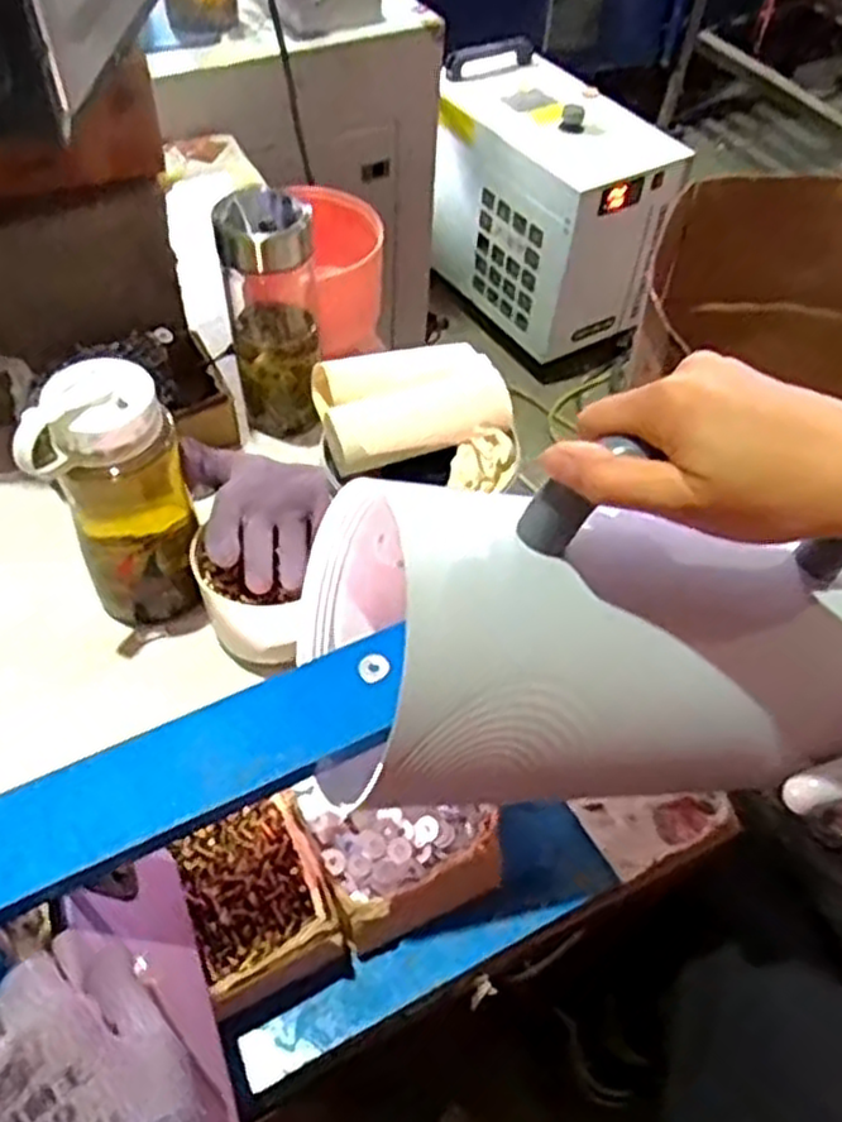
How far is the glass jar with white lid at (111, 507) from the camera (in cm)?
58.9
